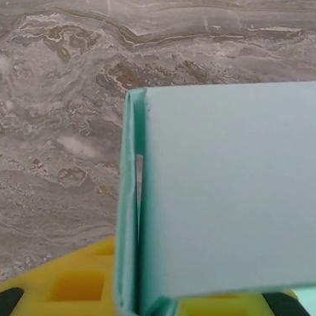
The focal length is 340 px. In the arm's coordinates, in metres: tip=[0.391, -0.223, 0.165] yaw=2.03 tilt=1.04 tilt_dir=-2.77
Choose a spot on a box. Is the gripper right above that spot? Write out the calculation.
Box: at (269, 189)
Going straight down, the gripper lands at: (141, 254)
Gap right in the image ~ 0.013 m
Gap up in the image ~ -0.002 m
Image right, in the arm's axes = (cos(yaw), sin(yaw)) = (cos(2.03), sin(2.03)) = (-0.443, 0.896)
Image up, in the arm's axes = (-sin(yaw), cos(yaw)) = (-0.896, -0.443)
Move = gap right * image right + gap up * image up = 0.013 * (-0.443, 0.896) + (-0.002) * (-0.896, -0.443) = (-0.004, 0.013) m
New position = tip + move = (0.391, -0.223) + (-0.004, 0.013) = (0.387, -0.210) m
Distance to move = sqrt((-0.004)**2 + 0.013**2) = 0.014 m
Lined up (within 0.02 m)? 0.014 < 0.02, so yes
